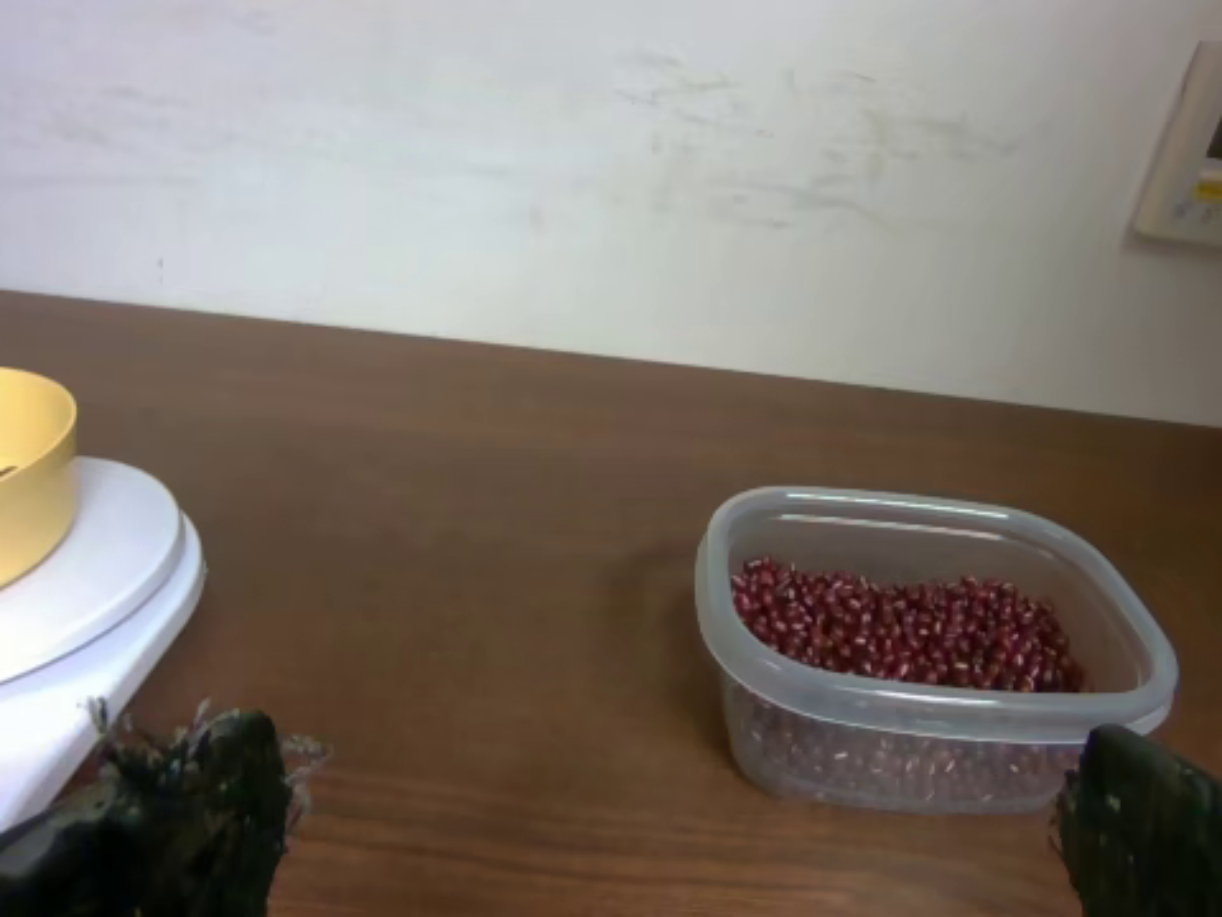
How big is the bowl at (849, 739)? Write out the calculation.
Actual size ≈ 15.5 cm
Edges: (703, 636), (1177, 675)
Size in pixels = sqrt((1177 - 703)^2 + (675 - 636)^2) = 476 px
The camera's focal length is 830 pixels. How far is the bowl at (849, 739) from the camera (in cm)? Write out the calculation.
Distance from the camera = focal length * actual size / size in pixels = 830 * 15.5 / 476 = 27.0 cm
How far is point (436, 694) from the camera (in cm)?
32.0
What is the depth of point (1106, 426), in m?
0.631
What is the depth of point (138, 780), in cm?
7.3
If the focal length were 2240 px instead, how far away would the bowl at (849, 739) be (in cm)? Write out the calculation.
Distance from the camera = focal length * actual size / size in pixels = 2240 * 15.5 / 476 = 72.9 cm
